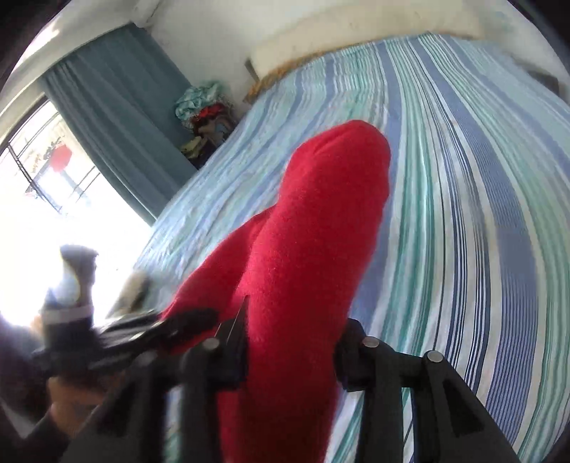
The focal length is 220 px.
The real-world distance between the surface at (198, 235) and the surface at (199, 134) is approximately 173.8 centimeters.
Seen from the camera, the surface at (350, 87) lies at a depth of 80.3 centimeters.
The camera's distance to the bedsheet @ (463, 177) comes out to 24.0 centimeters.
